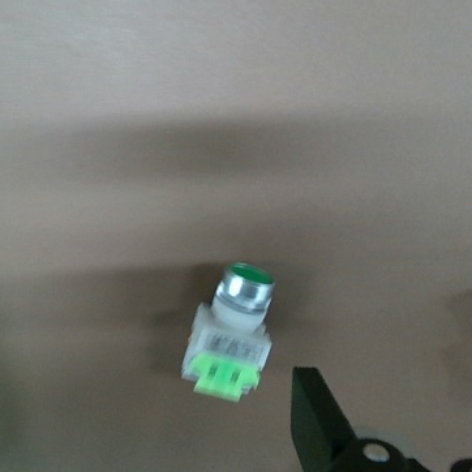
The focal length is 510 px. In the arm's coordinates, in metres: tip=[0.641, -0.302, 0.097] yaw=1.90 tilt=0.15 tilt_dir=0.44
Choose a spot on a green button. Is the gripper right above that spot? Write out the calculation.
Green button: at (231, 330)
Going straight down, the gripper lands at: (153, 254)
Gap right in the picture ≈ 0.040 m
Gap up in the picture ≈ -0.035 m
Picture right, in the arm's axes = (cos(yaw), sin(yaw)) = (cos(1.90), sin(1.90)) = (-0.323, 0.946)
Picture up, in the arm's axes = (-sin(yaw), cos(yaw)) = (-0.946, -0.323)
Move = gap right × picture right + gap up × picture up = 0.040 × (-0.323, 0.946) + (-0.035) × (-0.946, -0.323) = (0.020, 0.049) m
Target = tip + move = (0.641, -0.302) + (0.020, 0.049) = (0.661, -0.253) m
Distance to move = √(0.020² + 0.049²) = 0.053 m
Lined up (within 0.02 m)? 0.053 ≥ 0.02, so no
